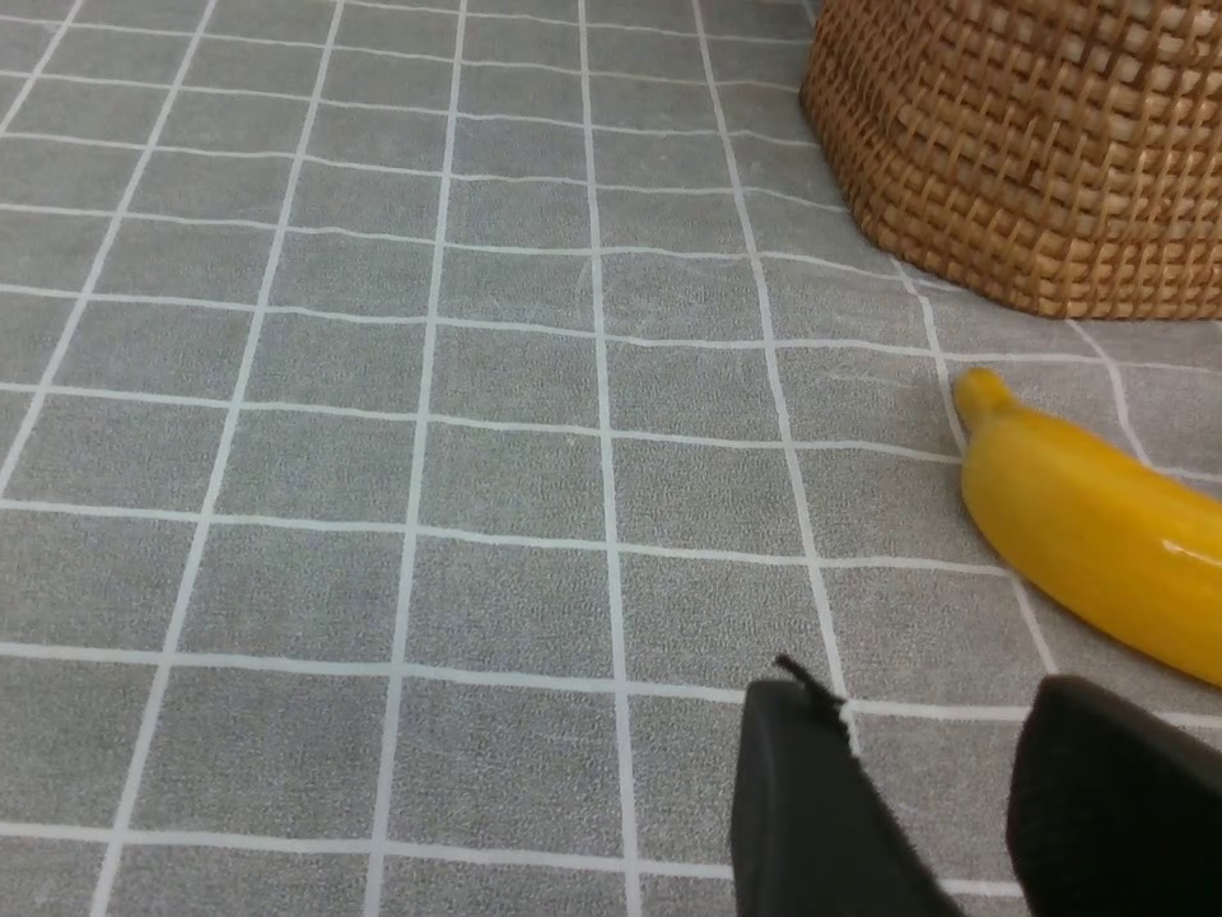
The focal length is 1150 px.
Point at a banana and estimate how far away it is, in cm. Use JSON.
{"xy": [1146, 555], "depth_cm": 24.0}
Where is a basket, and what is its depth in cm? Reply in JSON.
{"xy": [1049, 131], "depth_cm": 30.9}
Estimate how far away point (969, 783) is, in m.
0.228
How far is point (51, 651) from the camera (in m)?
0.233
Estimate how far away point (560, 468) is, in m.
0.281
